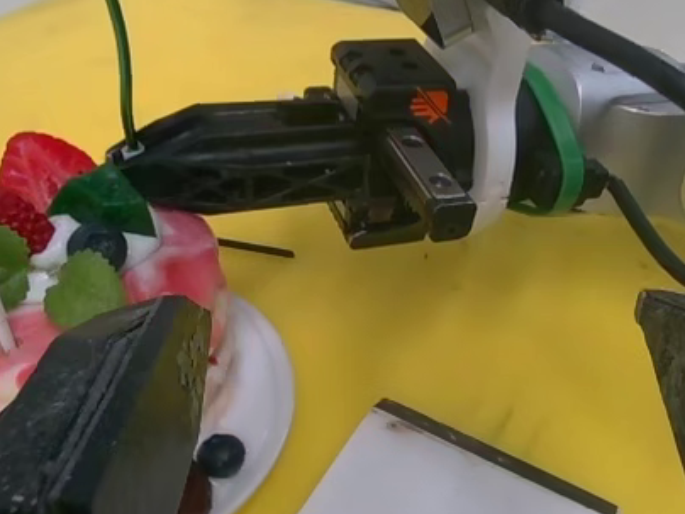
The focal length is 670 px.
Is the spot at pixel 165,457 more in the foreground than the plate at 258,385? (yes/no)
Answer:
Yes
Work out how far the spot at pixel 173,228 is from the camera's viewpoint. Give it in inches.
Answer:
Approximately 7.7in
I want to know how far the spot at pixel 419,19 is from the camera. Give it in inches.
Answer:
Approximately 7.1in
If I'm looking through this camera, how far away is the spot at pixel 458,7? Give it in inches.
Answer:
Approximately 6.6in
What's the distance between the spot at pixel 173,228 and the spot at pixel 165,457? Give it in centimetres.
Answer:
Approximately 12.5cm
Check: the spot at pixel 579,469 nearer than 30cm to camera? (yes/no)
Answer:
Yes
